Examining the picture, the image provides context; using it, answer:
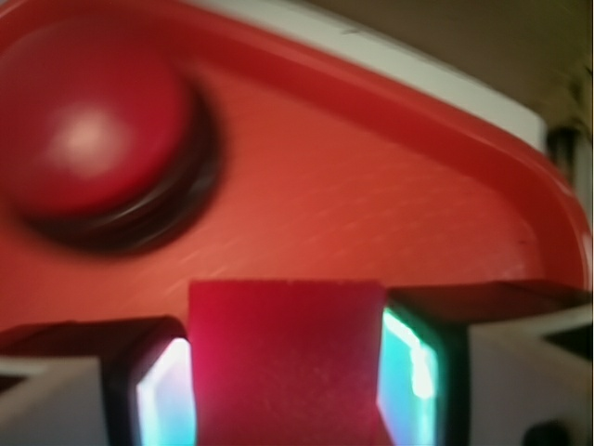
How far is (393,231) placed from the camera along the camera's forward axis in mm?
121

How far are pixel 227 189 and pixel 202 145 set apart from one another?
0.063ft

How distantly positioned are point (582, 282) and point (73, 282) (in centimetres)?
19.4

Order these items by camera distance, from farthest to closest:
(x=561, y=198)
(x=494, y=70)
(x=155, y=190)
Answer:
(x=494, y=70) > (x=561, y=198) > (x=155, y=190)

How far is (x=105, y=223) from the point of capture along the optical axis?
0.089 m

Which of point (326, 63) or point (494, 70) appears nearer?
point (326, 63)

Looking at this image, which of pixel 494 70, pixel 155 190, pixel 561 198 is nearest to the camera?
pixel 155 190

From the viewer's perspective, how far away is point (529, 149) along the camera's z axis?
117mm

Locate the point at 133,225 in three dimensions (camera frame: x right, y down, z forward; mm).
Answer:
(-47, -1, 95)

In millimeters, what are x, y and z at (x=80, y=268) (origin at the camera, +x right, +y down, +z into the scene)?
(-72, 15, 106)

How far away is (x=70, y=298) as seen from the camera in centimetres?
10.3

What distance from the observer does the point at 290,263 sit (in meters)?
0.114

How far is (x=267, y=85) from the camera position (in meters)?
0.129

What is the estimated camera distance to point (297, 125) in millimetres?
128

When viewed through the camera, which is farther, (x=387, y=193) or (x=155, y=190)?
(x=387, y=193)

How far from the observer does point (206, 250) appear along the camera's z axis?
4.41 inches

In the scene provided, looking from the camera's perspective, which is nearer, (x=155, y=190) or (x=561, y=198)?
(x=155, y=190)

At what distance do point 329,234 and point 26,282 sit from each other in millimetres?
112

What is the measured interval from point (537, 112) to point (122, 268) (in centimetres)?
21.5

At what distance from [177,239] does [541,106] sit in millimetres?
194

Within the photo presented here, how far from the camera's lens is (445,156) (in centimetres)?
12.8

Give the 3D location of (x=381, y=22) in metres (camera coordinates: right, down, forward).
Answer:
(0.051, -0.104, 0.149)
